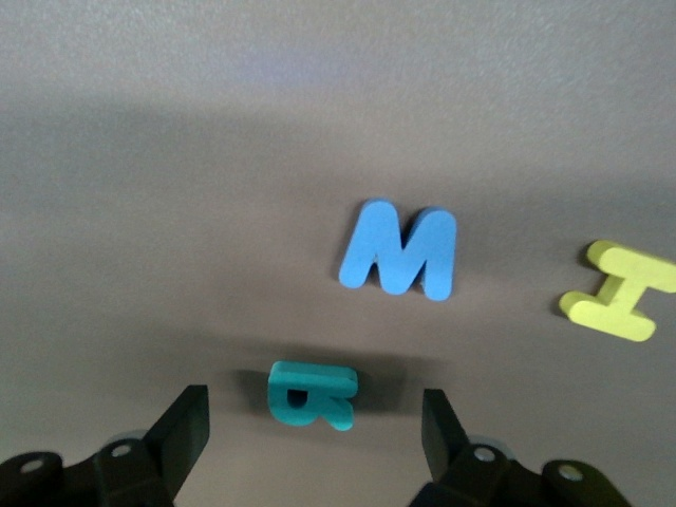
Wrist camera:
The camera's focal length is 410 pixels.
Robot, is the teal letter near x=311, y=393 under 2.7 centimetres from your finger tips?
yes

